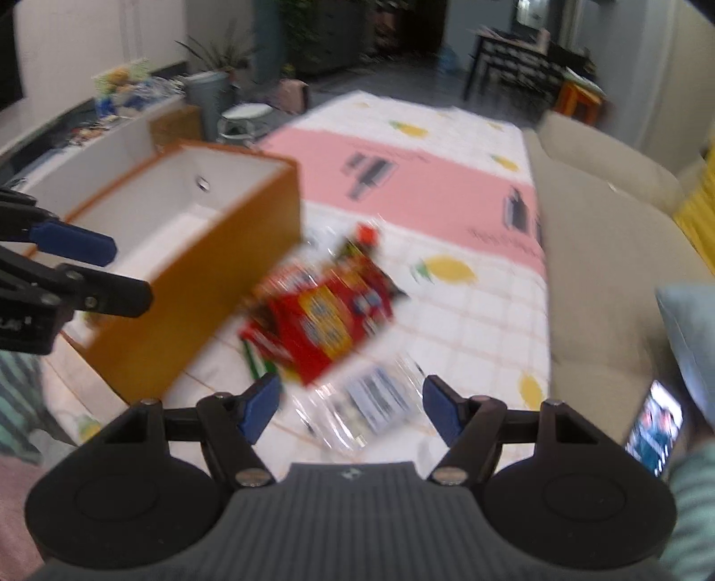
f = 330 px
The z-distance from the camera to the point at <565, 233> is 19.7 inches.
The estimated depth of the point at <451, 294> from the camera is 15.1 inches.
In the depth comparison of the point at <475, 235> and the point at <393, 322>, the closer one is the point at <393, 322>.
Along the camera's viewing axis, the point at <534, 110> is 109.1 inches out.
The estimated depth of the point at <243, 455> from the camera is 2.5 inches.
